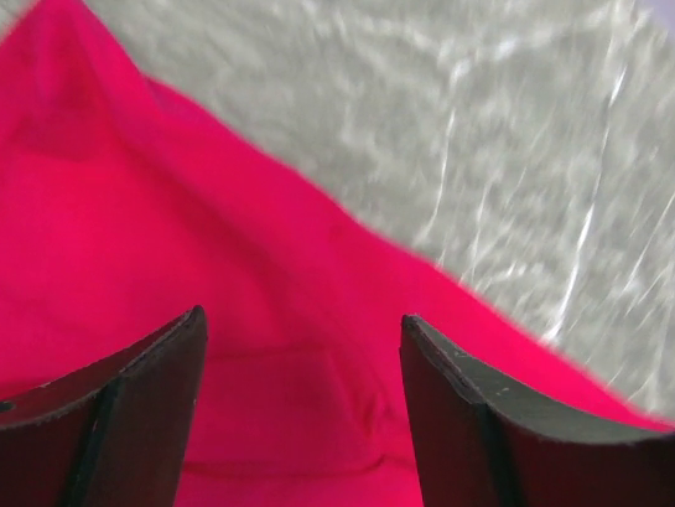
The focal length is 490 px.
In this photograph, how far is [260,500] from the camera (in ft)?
0.764

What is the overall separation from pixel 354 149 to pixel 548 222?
0.490 ft

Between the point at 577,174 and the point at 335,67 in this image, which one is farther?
the point at 577,174

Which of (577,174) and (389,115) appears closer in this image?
(389,115)

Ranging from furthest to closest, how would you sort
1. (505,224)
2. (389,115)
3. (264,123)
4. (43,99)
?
1. (505,224)
2. (389,115)
3. (264,123)
4. (43,99)

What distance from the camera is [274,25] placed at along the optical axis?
0.826ft

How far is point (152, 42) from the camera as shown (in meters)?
0.226

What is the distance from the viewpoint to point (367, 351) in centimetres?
26.3

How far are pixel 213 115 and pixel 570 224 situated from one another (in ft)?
0.814

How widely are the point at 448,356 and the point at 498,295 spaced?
21.6 cm

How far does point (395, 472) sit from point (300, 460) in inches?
2.36

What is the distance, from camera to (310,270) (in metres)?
0.252

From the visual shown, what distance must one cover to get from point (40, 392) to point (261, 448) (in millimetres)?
167

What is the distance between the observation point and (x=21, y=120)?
0.200 metres

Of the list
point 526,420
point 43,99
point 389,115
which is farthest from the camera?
point 389,115

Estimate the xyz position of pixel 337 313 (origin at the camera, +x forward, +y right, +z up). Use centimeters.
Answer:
(25.7, 0.0, -3.2)

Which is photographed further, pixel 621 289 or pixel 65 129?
pixel 621 289

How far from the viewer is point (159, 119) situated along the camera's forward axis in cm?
21.9

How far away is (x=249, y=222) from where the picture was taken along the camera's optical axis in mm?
239

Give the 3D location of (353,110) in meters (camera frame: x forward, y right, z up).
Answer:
(0.270, 0.009, 0.079)

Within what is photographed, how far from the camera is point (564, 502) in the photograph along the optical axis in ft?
0.181

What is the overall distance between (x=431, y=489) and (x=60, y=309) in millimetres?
172

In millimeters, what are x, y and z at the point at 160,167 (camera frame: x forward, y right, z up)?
(221, -81, 39)
